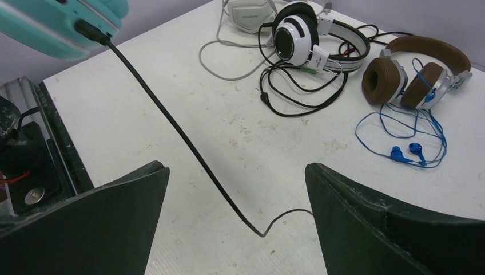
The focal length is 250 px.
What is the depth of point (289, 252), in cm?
32.4
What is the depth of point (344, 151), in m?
0.407
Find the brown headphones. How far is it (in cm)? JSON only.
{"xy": [384, 80], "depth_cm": 41.4}
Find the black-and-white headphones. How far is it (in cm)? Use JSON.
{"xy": [298, 27], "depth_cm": 46.8}
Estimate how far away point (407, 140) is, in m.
0.409
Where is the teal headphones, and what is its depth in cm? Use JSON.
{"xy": [38, 21], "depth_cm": 12.2}
